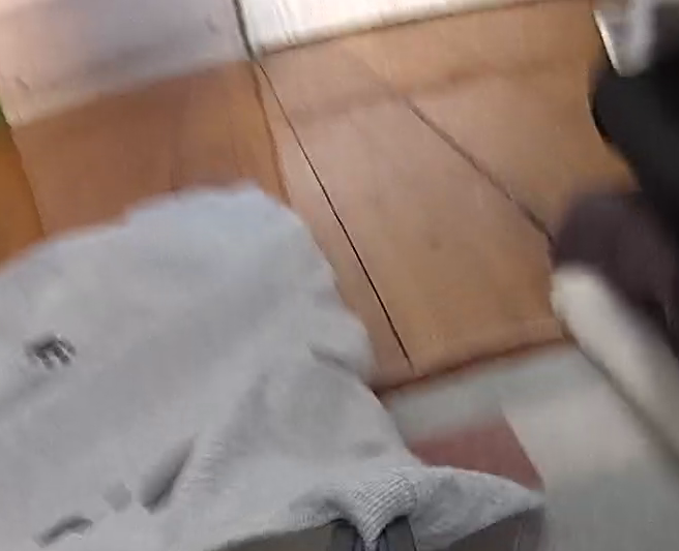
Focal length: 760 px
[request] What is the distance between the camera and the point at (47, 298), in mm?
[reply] Roughly 560 millimeters.
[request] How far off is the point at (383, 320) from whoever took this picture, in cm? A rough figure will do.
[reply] Close to 49 centimeters.
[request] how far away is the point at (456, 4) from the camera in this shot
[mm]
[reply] Depth: 1438 millimeters.
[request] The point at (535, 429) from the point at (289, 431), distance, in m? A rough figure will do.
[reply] About 0.12 meters, straight-line.
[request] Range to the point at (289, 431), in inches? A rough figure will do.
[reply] 14 inches or so.
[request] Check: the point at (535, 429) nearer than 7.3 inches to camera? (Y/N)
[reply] N
